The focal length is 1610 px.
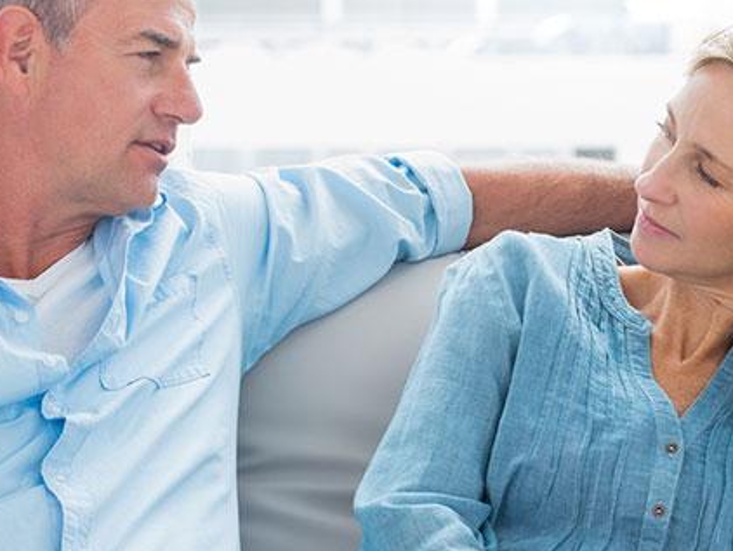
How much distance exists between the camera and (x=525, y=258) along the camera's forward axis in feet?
5.72

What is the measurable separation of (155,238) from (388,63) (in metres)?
1.16

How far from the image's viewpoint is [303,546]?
73.3 inches

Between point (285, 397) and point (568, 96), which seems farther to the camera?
point (568, 96)

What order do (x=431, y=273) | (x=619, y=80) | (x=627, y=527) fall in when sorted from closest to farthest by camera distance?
(x=627, y=527)
(x=431, y=273)
(x=619, y=80)

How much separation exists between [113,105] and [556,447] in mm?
617

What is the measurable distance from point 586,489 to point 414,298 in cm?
38

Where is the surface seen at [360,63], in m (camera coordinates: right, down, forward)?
(-0.01, -0.39, 2.94)

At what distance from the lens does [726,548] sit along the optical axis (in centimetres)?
163

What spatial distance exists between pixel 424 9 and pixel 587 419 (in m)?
1.41

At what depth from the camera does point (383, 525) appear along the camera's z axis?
1.60 m

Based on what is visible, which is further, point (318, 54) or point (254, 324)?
point (318, 54)

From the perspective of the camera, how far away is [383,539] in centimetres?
160

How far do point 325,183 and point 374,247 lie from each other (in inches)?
3.9

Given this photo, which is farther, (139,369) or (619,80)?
(619,80)

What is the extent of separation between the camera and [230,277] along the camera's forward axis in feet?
6.09

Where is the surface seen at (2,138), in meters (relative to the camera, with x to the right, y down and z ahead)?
(-0.41, -0.16, 1.83)

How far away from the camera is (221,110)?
9.64 feet

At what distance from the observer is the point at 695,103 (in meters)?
1.65

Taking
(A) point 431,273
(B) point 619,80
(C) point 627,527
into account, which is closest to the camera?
(C) point 627,527

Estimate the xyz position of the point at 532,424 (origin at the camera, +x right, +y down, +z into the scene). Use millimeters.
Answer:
(173, 155, 1676)

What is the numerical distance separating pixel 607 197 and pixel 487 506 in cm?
48

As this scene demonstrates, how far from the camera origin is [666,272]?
1656 millimetres
